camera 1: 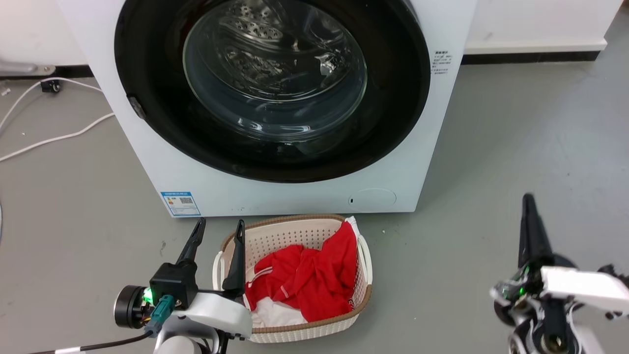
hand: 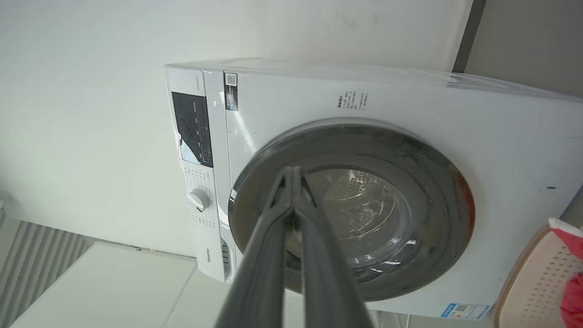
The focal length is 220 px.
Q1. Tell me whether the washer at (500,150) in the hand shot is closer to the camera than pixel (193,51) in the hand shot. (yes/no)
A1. Yes.

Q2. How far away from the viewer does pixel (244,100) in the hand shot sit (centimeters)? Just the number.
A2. 41.3

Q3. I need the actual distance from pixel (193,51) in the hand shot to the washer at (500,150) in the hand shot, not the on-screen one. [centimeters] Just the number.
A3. 107.0

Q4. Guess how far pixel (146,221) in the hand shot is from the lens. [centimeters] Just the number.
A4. 133.9

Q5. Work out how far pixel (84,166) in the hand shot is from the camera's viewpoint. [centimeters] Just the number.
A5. 130.4

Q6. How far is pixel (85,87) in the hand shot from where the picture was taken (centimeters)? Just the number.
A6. 108.5

